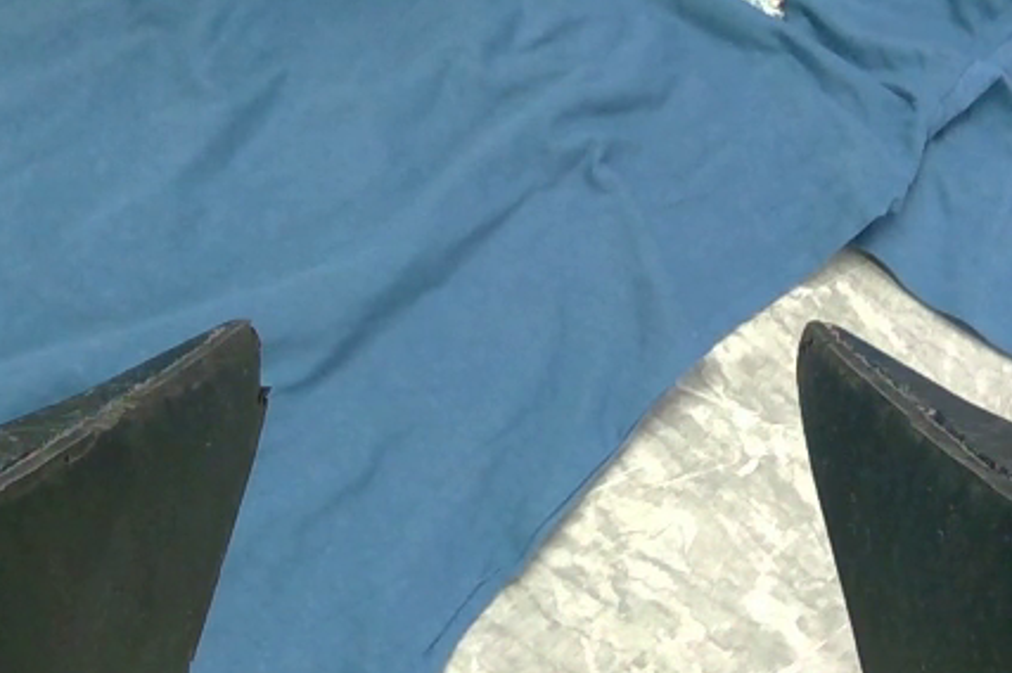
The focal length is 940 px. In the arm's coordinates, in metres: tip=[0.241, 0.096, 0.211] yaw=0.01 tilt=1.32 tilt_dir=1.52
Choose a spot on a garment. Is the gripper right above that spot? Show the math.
Garment: at (207, 8)
Going straight down, the gripper lands at: (415, 516)
Error right in the picture ≈ -0.102 m
Error up in the picture ≈ 0.201 m
Picture right, in the arm's axes = (cos(yaw), sin(yaw)) = (cos(0.01), sin(0.01)) = (1.000, 0.010)
Picture up, in the arm's axes = (-sin(yaw), cos(yaw)) = (-0.010, 1.000)
Move = error right × picture right + error up × picture up = -0.102 × (1.000, 0.010) + 0.201 × (-0.010, 1.000) = (-0.104, 0.200) m
New position = tip + move = (0.241, 0.096) + (-0.104, 0.200) = (0.137, 0.296) m
Length of the move = √((-0.104)² + 0.200²) = 0.225 m
Lined up (within 0.02 m)? 0.225 ≥ 0.02, so no
